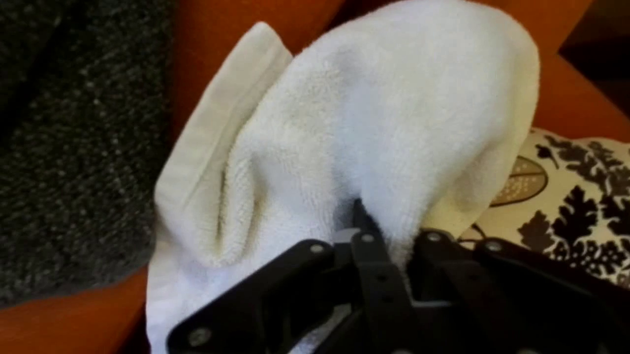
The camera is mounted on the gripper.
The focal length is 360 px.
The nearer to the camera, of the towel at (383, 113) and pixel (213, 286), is the towel at (383, 113).
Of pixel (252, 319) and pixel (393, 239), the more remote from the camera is pixel (393, 239).
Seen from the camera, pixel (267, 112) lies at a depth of one hundred forty-six millimetres.
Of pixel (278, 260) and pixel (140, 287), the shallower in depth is pixel (278, 260).
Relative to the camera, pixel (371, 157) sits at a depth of one hundred forty-one millimetres.
